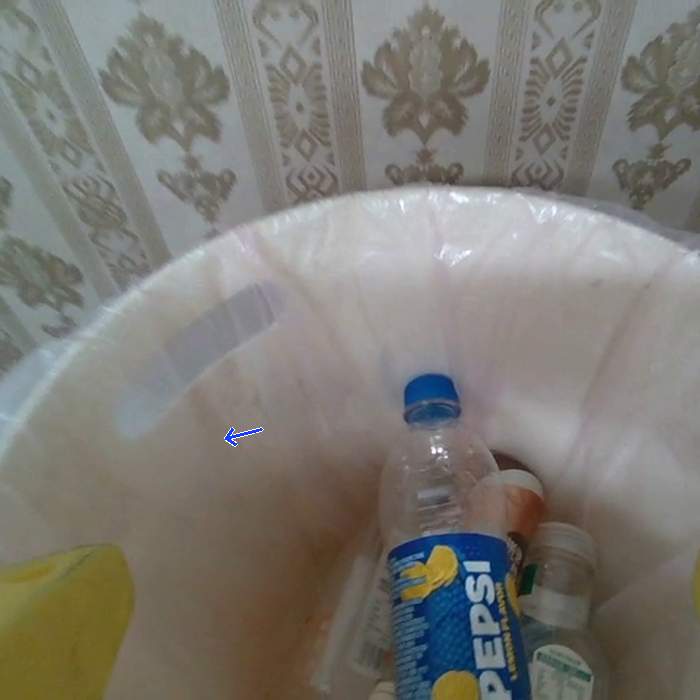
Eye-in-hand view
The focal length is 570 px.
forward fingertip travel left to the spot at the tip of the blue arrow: 15.6 cm
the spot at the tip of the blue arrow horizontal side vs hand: left
